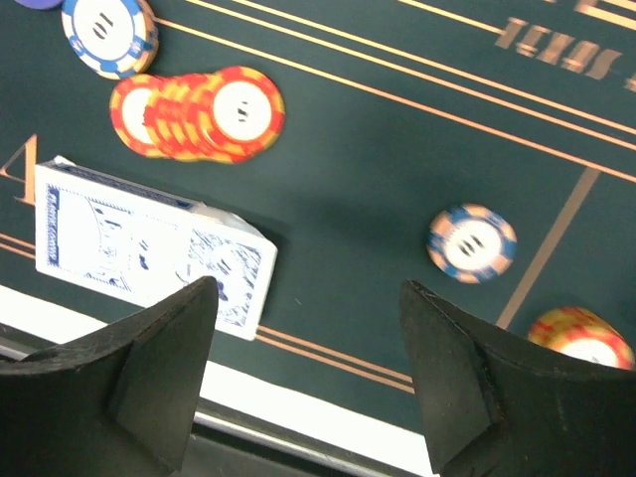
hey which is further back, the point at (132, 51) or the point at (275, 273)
The point at (275, 273).
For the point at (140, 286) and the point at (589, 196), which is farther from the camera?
The point at (140, 286).
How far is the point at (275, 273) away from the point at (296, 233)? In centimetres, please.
About 3 cm.
